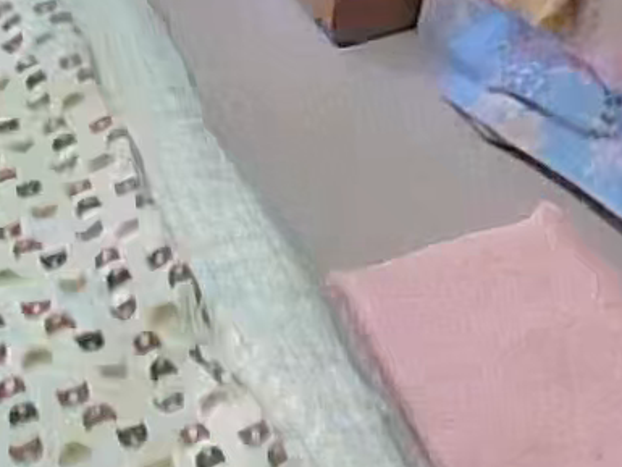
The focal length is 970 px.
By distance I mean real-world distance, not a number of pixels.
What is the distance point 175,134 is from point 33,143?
104mm

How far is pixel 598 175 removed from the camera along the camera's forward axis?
138.0 centimetres

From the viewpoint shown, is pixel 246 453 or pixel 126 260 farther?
pixel 126 260

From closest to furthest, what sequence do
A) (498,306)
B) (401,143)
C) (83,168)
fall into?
(83,168)
(498,306)
(401,143)

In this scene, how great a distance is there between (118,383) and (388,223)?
0.95 m

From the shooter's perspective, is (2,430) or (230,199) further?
(230,199)

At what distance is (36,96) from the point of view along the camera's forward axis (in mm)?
729

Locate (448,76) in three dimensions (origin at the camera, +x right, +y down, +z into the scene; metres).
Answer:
(0.203, -0.232, 1.459)

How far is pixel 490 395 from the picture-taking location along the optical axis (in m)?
0.76

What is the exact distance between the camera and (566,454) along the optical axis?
727 millimetres

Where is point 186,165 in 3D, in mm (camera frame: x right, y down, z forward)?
(-91, -49, 707)

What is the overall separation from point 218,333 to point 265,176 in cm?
91.3

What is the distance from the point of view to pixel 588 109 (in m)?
1.38

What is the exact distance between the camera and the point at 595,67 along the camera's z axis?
129.4 centimetres

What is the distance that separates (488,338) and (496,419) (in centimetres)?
7.7

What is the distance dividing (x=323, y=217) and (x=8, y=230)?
875 millimetres

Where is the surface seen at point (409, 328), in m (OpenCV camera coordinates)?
(0.081, 0.079, 0.798)

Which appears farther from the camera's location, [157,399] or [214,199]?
[214,199]

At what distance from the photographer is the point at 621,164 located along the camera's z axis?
135.7cm

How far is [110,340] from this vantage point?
23.15 inches

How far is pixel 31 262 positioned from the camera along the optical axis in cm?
62.4

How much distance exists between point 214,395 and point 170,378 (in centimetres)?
3.0

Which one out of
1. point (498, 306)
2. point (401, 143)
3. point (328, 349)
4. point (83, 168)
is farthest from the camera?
point (401, 143)
